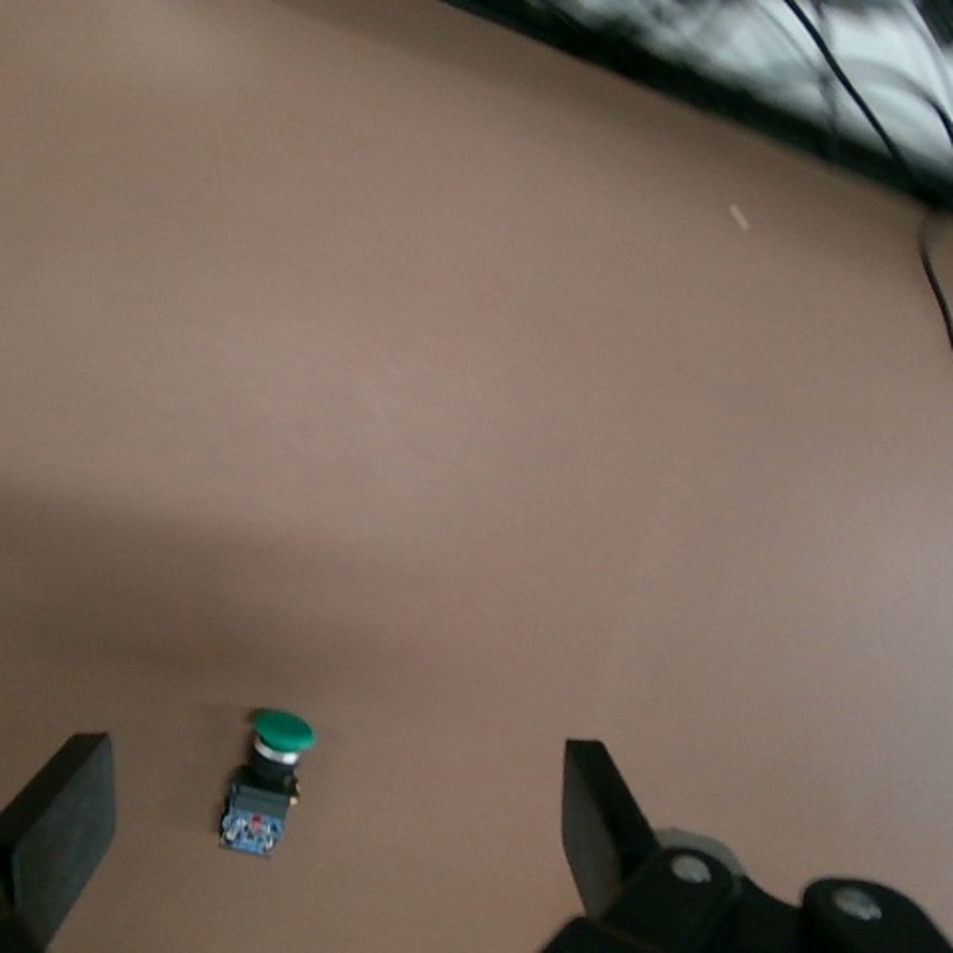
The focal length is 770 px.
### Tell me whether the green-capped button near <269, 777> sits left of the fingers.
Yep.

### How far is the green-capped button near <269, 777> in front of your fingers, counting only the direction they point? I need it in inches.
Roughly 11.0 in ahead of the tips.

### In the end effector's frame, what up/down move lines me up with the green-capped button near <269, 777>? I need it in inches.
Move the gripper 6.0 in down.

